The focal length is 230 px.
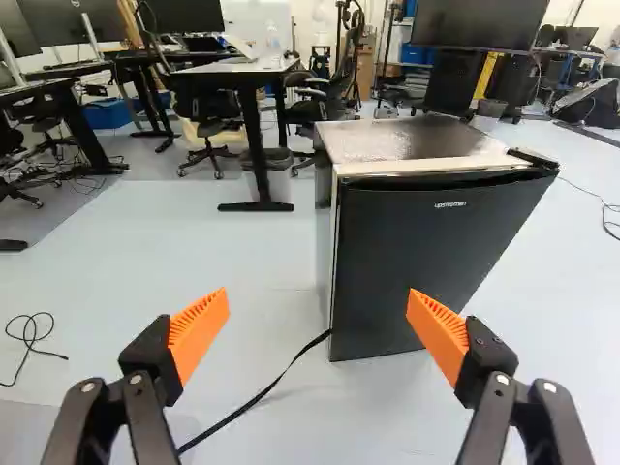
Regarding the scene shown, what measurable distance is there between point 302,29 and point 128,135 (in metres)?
3.000

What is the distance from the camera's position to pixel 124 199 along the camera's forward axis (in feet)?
6.023

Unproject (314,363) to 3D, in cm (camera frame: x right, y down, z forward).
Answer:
(-2.2, 48.2, 91.9)

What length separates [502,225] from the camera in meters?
0.547

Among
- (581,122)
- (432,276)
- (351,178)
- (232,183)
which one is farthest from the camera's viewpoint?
(581,122)

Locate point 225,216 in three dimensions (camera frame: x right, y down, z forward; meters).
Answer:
(-0.676, -0.187, 1.648)

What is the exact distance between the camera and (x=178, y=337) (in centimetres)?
12.3

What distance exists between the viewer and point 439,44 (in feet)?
10.097

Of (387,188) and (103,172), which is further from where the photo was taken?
(103,172)

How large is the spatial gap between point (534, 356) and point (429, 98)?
4075 millimetres

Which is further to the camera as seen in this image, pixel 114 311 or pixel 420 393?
pixel 114 311

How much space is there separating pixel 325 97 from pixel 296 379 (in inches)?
65.16

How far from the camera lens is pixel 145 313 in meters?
1.076

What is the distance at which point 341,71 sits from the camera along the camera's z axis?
154.7cm

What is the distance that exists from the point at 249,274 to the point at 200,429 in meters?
0.669

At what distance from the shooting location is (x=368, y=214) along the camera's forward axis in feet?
1.547

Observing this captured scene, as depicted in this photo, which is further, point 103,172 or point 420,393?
point 103,172

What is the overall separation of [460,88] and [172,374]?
4.663 meters

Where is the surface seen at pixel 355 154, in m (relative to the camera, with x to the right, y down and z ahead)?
(0.080, -0.200, 0.524)

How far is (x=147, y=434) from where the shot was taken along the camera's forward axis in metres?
0.081

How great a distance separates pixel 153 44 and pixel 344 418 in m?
2.204

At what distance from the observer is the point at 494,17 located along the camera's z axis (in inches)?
104.27

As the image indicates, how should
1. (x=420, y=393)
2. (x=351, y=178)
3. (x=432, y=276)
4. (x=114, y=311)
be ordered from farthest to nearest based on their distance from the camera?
1. (x=114, y=311)
2. (x=420, y=393)
3. (x=432, y=276)
4. (x=351, y=178)
